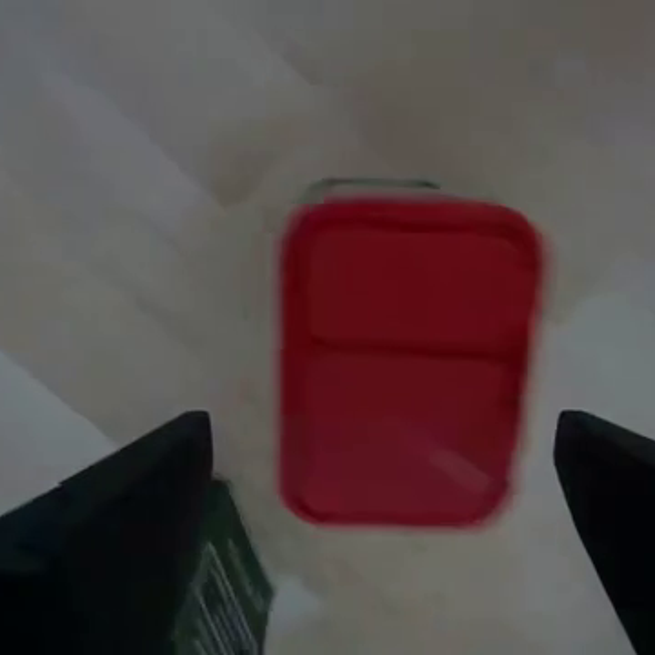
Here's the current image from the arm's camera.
What left-right and up-down translation of the end effector aligns it with the lid at pixel (410, 272), leaving depth alone?
=> 0.4 cm right, then 2.9 cm up
